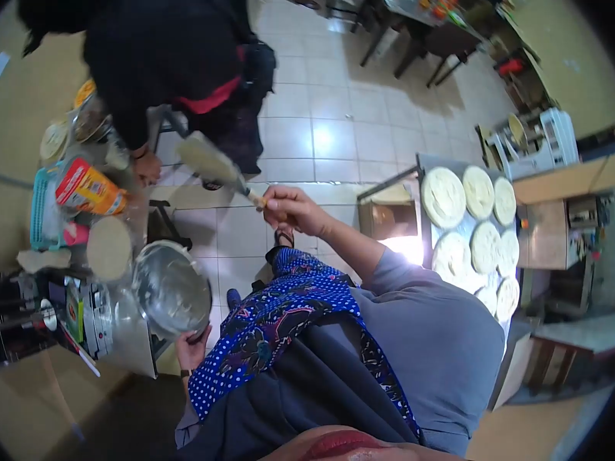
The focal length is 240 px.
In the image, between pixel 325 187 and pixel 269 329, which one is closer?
pixel 269 329

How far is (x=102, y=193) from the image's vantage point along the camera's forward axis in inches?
18.20

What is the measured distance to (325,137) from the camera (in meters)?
1.52

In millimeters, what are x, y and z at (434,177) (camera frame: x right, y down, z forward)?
(425, -172, 688)

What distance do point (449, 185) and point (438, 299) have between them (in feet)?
2.11

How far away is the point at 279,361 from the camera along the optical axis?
0.21 m

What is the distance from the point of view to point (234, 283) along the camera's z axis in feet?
4.41

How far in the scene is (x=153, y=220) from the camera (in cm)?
127.8

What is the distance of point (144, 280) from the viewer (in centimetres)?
54.1

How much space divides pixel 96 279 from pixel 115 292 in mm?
88

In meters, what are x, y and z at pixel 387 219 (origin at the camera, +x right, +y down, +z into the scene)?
(0.495, -0.065, 1.398)

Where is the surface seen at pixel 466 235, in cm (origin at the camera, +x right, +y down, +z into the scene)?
(58.7, 2.0, 72.6)

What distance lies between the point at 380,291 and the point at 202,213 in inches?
49.52

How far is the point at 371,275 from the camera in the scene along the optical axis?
1.364 ft

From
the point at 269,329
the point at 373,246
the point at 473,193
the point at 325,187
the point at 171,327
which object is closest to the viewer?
the point at 269,329

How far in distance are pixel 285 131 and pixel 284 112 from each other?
0.514 ft

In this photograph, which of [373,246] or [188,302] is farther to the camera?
[188,302]

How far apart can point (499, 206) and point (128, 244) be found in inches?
54.55

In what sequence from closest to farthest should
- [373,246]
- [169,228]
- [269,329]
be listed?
[269,329] < [373,246] < [169,228]

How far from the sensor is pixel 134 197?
1.913ft

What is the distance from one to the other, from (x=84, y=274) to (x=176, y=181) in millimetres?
951

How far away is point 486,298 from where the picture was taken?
2.418 feet

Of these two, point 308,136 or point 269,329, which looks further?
point 308,136
